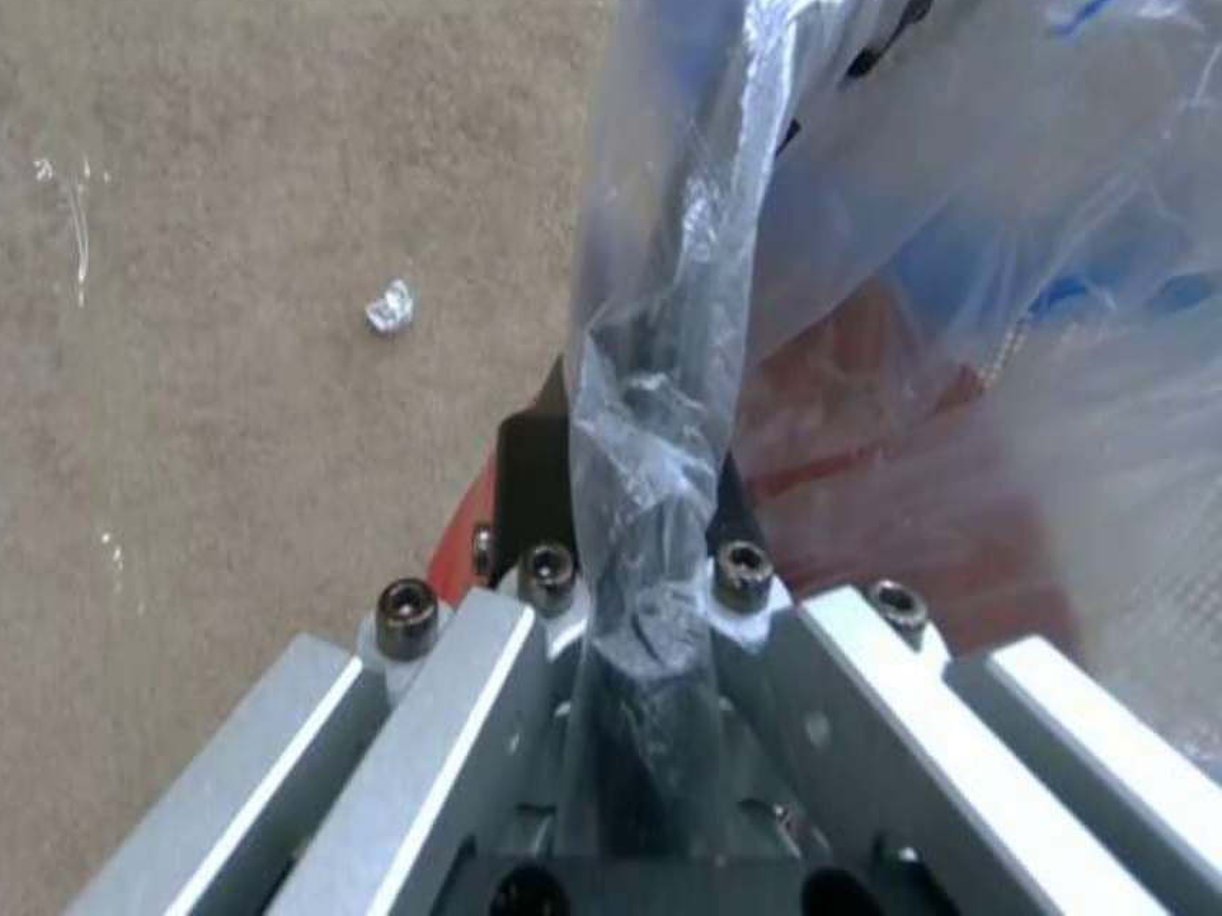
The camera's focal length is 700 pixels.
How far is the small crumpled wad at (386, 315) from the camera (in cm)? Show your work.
Real span ~ 3.7 cm
Edge pixels: (372, 329), (412, 293)
Span in the image = sqrt((412 - 372)**2 + (329 - 293)**2) = 54 px
Distance = focal length * real span / span in the image = 700 * 3.7 / 54 = 48.0 cm
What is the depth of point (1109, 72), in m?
0.144
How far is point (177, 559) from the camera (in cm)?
41.1
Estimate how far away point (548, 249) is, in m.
0.581
